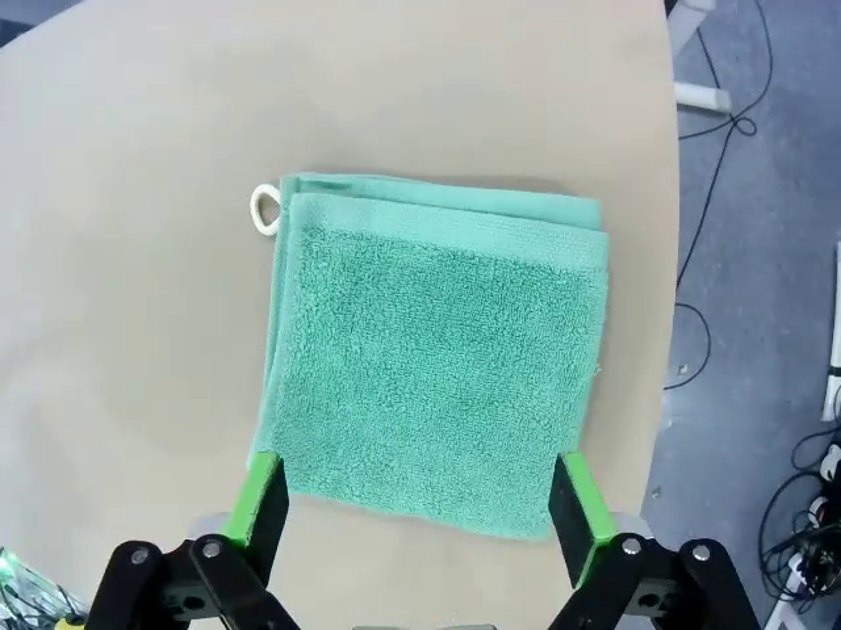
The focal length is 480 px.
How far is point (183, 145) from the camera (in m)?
0.273
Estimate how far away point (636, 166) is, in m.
0.232
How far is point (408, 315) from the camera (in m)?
0.233
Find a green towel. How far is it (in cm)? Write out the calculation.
Position in the image: (436, 318)
Opposite edges: (414, 514), (449, 187)
Apparent size = sqrt((449 - 414)**2 + (514 - 187)**2) = 329 px
Physical size ~ 17.2 cm
Depth = focal length * physical size / apparent size = 480 * 17.2 / 329 = 25.1 cm
